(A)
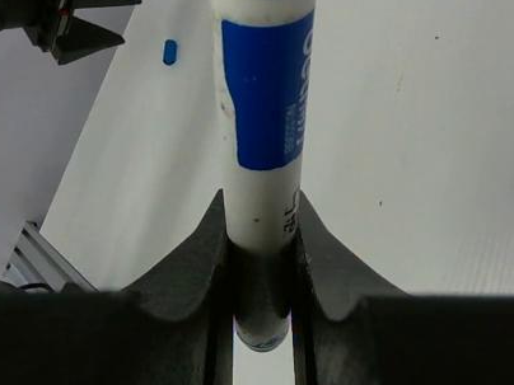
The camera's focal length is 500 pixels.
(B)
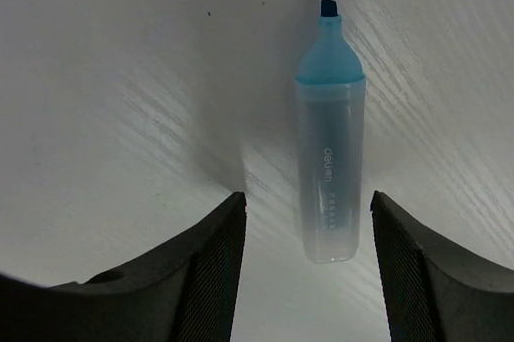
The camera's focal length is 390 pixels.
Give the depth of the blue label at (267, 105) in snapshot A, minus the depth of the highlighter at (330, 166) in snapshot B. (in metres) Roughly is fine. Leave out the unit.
-0.07
